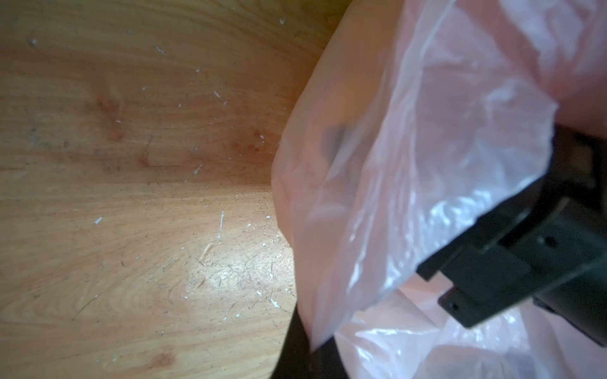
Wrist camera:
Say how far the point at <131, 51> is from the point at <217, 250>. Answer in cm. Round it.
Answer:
About 14 centimetres apart.
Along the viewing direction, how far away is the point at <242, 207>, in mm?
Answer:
It's about 172 millimetres away.
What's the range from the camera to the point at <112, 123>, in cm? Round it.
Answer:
I'd estimate 14 centimetres.
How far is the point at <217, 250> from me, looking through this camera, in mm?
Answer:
Around 168 millimetres.
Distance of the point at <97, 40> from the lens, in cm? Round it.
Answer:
I'd say 13 centimetres.
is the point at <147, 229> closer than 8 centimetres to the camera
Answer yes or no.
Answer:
no
